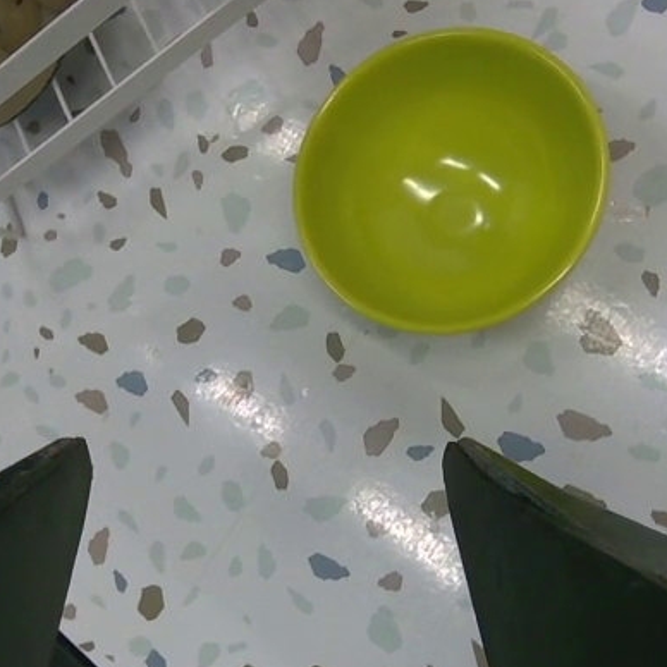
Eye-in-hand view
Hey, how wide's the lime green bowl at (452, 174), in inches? 4.3 in
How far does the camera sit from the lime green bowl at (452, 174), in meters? 0.277 m
